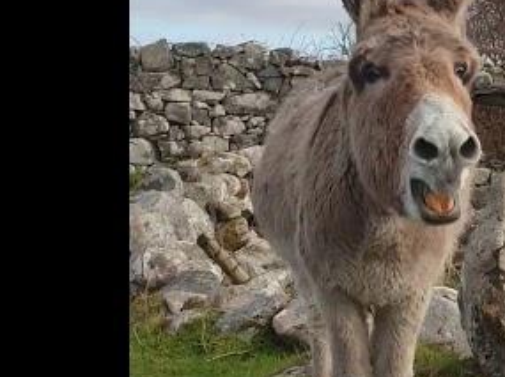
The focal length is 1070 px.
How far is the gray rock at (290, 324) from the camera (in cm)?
354.9
